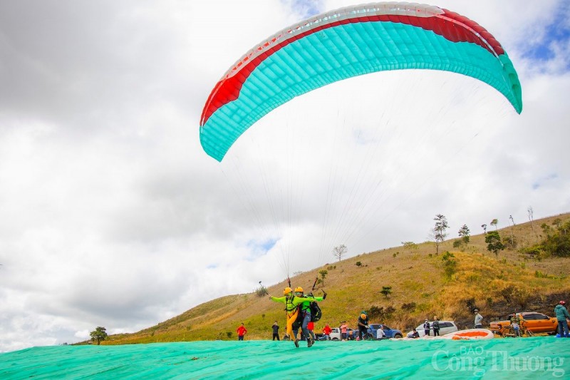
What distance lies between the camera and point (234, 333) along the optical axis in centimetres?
3756

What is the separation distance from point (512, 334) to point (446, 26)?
561 inches

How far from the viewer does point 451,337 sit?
462 inches

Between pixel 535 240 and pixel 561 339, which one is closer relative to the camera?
pixel 561 339

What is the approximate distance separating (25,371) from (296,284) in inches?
1921

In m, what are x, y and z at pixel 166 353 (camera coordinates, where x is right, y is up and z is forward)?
(-2.65, -3.65, 7.95)

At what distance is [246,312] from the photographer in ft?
161

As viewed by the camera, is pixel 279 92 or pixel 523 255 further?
pixel 523 255

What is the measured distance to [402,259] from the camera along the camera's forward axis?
4731cm

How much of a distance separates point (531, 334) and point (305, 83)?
51.1 feet

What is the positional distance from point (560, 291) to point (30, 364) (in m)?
31.7

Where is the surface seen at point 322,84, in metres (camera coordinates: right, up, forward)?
(1.31, 3.70, 12.46)

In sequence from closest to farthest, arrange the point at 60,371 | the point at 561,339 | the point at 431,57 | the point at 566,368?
the point at 566,368
the point at 60,371
the point at 561,339
the point at 431,57

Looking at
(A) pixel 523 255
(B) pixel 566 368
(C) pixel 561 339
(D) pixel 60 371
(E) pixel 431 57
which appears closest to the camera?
(B) pixel 566 368

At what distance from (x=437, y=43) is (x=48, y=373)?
11.9 meters

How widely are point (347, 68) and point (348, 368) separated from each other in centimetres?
953

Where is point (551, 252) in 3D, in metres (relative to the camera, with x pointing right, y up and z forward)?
(34.58, -8.12, 46.03)

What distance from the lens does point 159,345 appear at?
33.5 ft

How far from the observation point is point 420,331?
794 inches

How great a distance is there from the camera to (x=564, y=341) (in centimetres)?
764

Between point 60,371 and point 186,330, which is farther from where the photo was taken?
point 186,330

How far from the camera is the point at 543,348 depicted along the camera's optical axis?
6594mm

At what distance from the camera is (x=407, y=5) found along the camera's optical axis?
31.0ft
